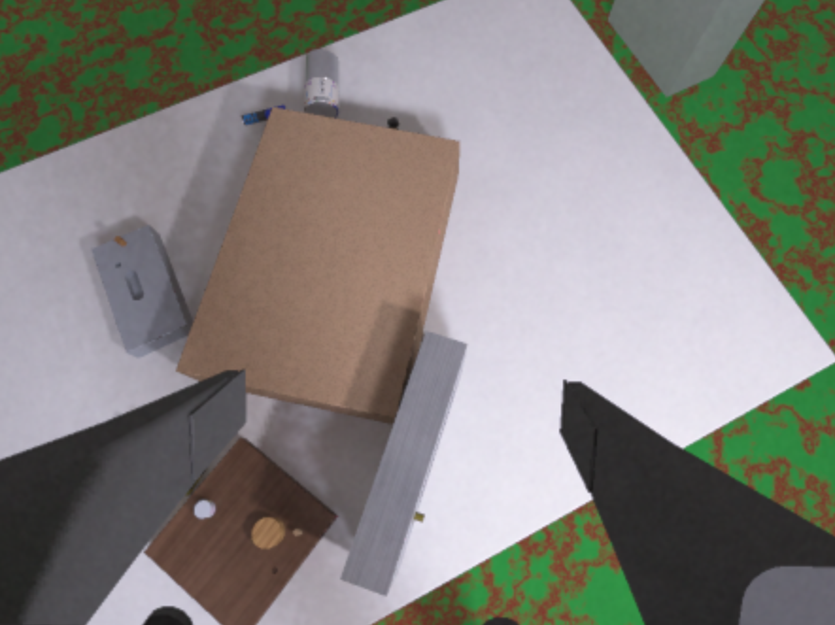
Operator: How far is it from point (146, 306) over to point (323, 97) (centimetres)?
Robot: roughly 25cm
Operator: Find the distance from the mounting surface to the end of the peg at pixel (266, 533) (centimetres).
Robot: roughly 1cm
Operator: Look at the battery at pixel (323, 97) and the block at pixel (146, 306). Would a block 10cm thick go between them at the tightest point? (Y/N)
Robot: Y
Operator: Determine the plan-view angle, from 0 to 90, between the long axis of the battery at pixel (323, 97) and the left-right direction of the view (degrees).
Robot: roughly 88 degrees
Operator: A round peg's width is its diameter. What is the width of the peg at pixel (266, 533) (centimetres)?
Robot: roughly 2cm
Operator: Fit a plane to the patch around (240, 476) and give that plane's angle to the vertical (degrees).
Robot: roughly 90 degrees
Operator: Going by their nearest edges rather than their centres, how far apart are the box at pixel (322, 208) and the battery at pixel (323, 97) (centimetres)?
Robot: roughly 3cm
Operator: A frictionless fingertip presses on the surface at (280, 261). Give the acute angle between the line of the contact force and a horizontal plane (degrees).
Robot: roughly 90 degrees
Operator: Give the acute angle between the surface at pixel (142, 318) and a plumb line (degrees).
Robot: roughly 90 degrees
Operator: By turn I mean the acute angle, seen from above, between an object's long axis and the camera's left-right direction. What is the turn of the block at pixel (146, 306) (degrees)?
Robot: roughly 64 degrees
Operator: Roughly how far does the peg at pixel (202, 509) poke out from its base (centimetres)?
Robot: roughly 1cm
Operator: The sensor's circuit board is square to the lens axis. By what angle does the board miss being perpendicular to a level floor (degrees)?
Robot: roughly 73 degrees
